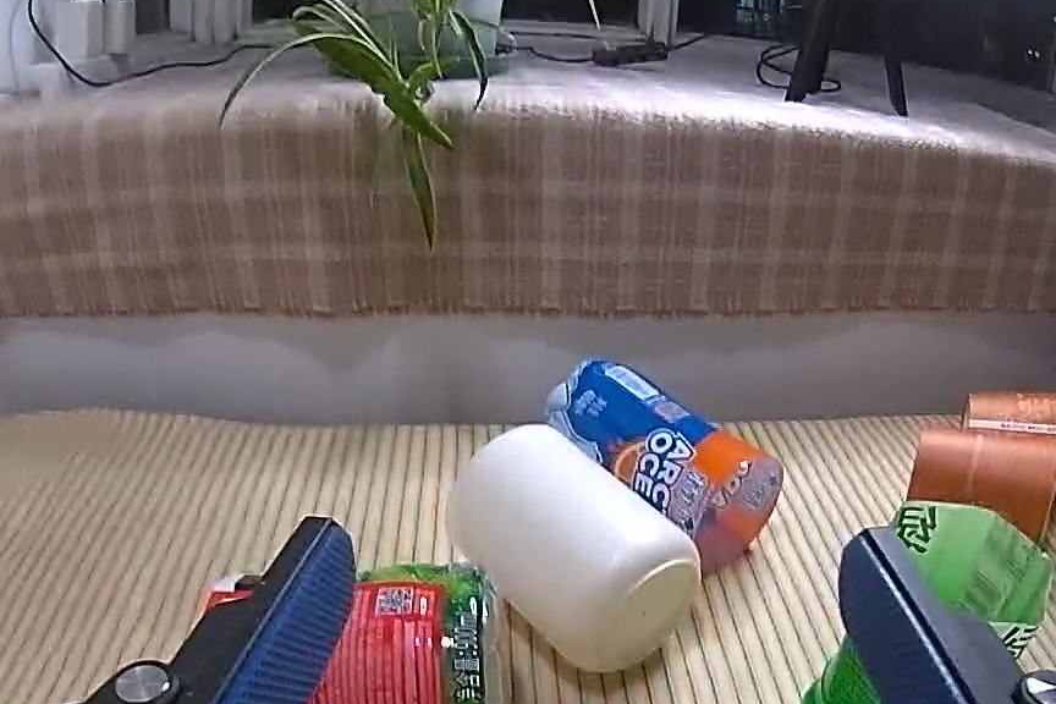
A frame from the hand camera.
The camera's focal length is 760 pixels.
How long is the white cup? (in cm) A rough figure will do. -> 11 cm
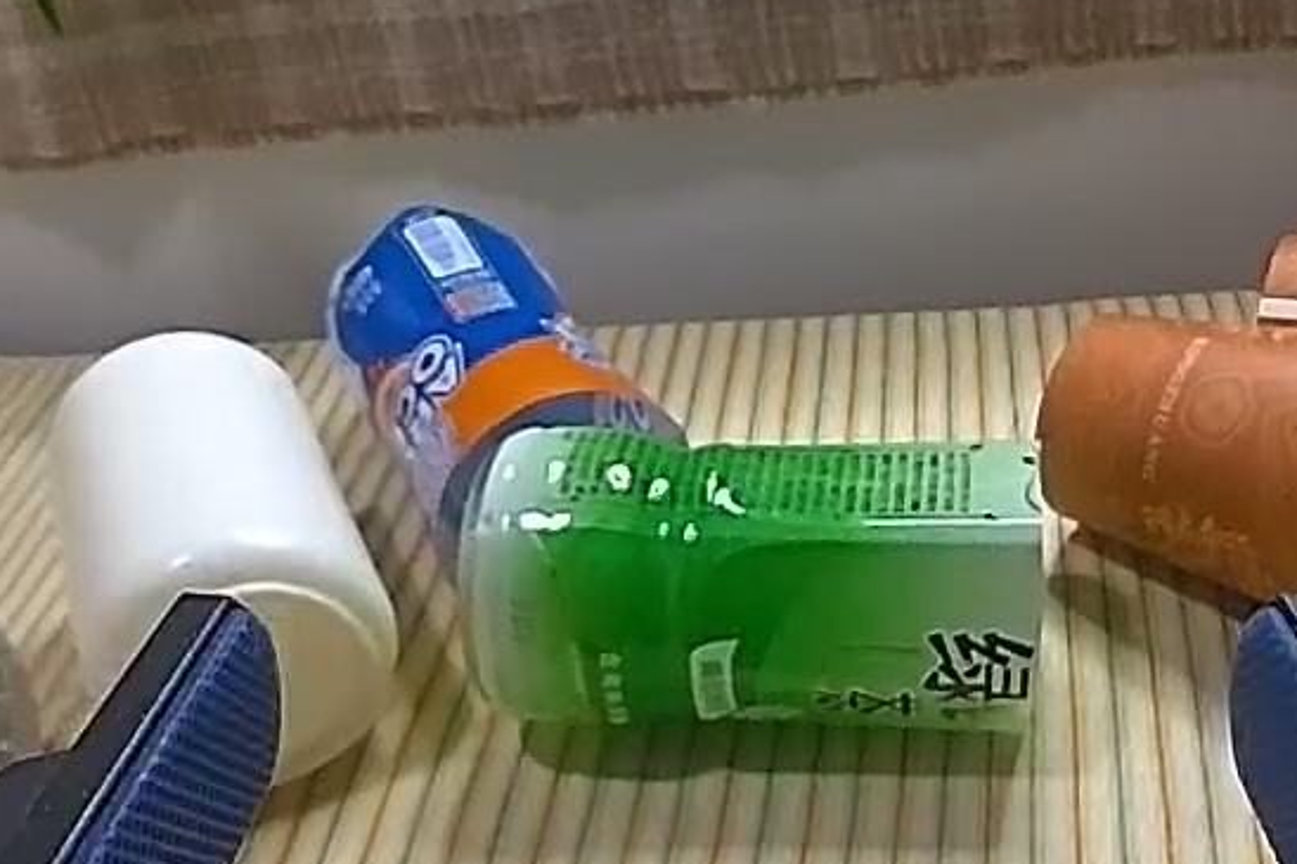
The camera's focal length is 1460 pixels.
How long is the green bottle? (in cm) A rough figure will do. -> 11 cm
